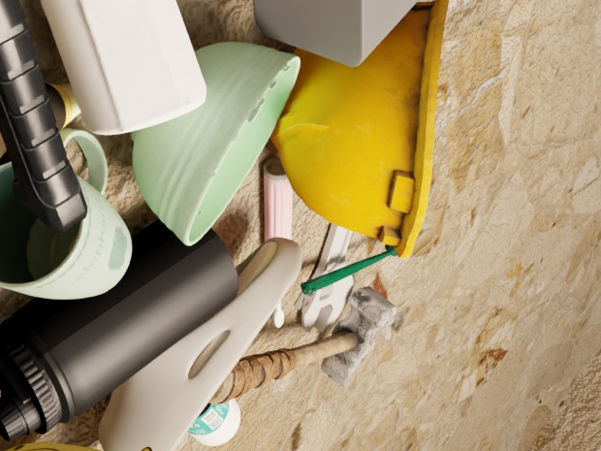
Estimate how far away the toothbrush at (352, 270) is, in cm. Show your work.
Edge pixels: (301, 291), (395, 248)
Real size parallel to the image plane ≈ 11.2 cm
Apparent size = √((395 − 301)² + (291 − 248)²) = 103 px
Focal length ≈ 890 px
Distance from the camera = focal length × real size ÷ apparent size = 890 × 11.2 ÷ 103 = 96.8 cm
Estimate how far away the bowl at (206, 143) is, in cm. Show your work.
Edge pixels: (284, 51), (167, 228)
Real size parallel to the image plane ≈ 14.8 cm
Apparent size = √((284 − 167)² + (228 − 51)²) = 212 px
Distance from the camera = focal length × real size ÷ apparent size = 890 × 14.8 ÷ 212 = 62.1 cm
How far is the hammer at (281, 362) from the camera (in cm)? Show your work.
Edge pixels: (210, 403), (386, 299)
Real size parallel to the image plane ≈ 20.8 cm
Apparent size = √((386 − 210)² + (403 − 299)²) = 204 px
Distance from the camera = focal length × real size ÷ apparent size = 890 × 20.8 ÷ 204 = 90.7 cm
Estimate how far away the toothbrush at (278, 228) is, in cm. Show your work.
Edge pixels: (276, 157), (276, 327)
Real size parallel to the image plane ≈ 16.4 cm
Apparent size = 327 − 157 = 170 px
Distance from the camera = focal length × real size ÷ apparent size = 890 × 16.4 ÷ 170 = 85.9 cm
